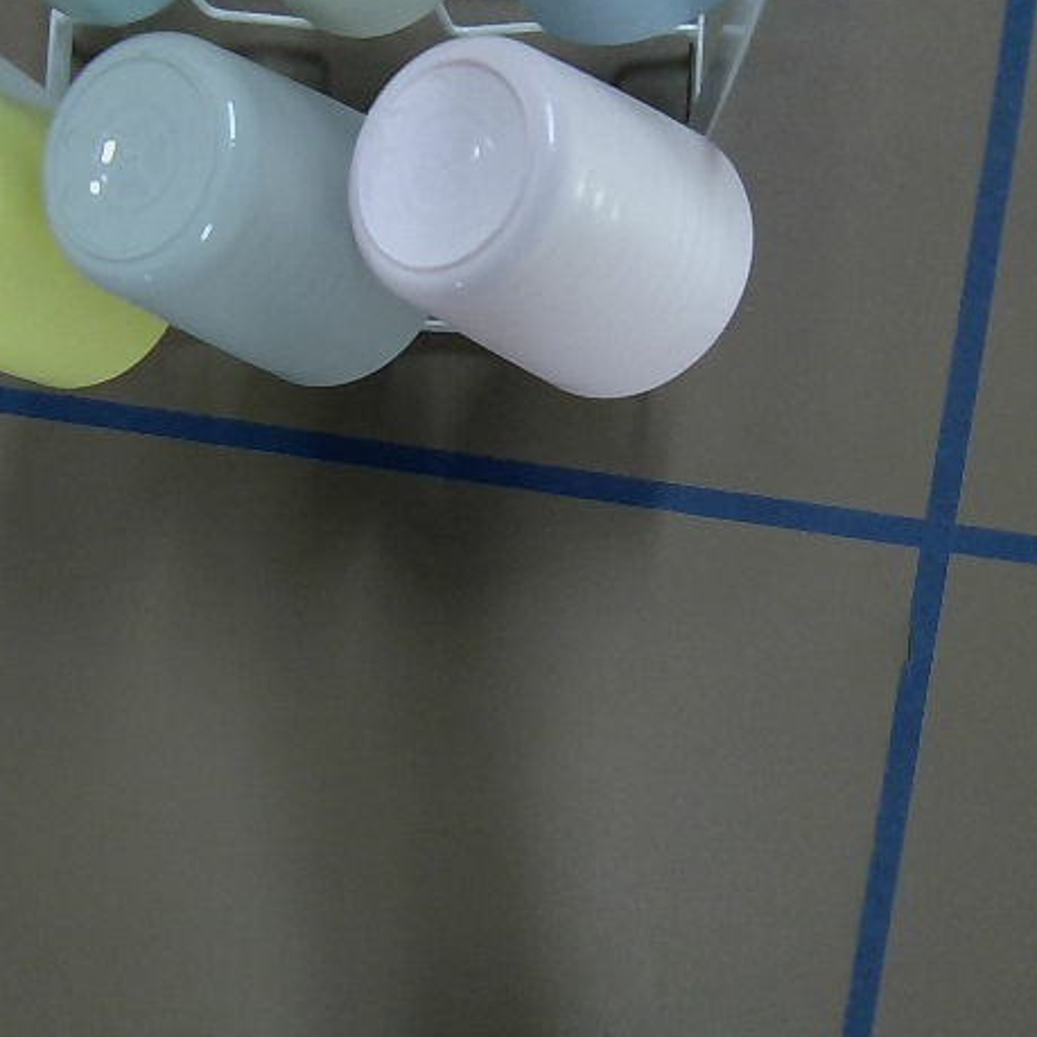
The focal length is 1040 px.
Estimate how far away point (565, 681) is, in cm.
36.8
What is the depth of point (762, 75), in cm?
36.0
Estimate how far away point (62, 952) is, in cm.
38.8
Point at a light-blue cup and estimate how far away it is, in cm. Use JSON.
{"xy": [197, 168], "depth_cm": 21.7}
